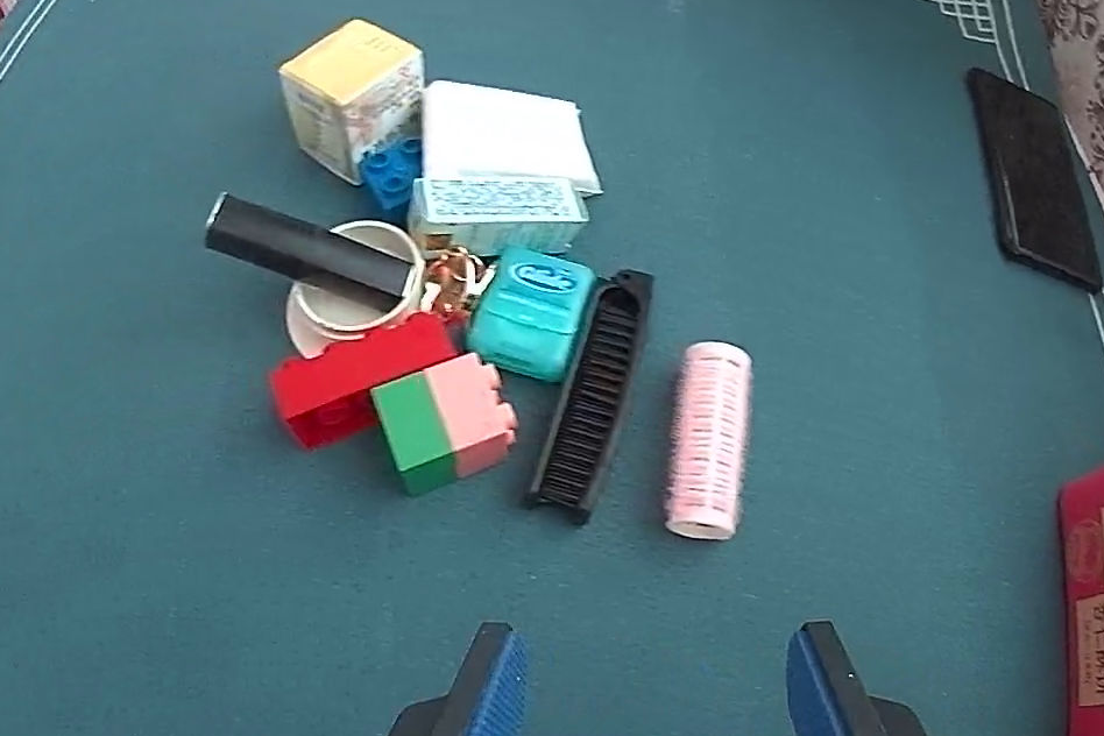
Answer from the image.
Sweeping your eyes left to right across the picture, which one do you see second, the pink roller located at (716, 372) or the black phone?
=> the black phone
Is this statement false or true: the black phone is not to the right of the pink roller?
=> false
